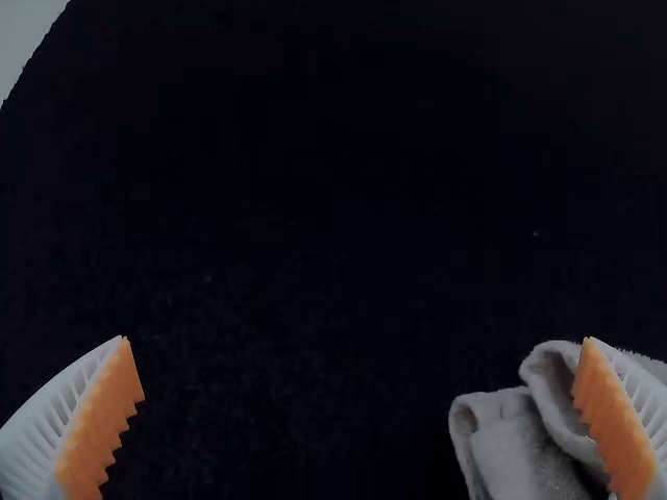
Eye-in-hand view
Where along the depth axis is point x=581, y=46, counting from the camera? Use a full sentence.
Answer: The camera sees point x=581, y=46 at a depth of 477 millimetres.
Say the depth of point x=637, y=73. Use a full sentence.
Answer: The distance between the lens and point x=637, y=73 is 482 millimetres.
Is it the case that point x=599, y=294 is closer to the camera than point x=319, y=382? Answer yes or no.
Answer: no
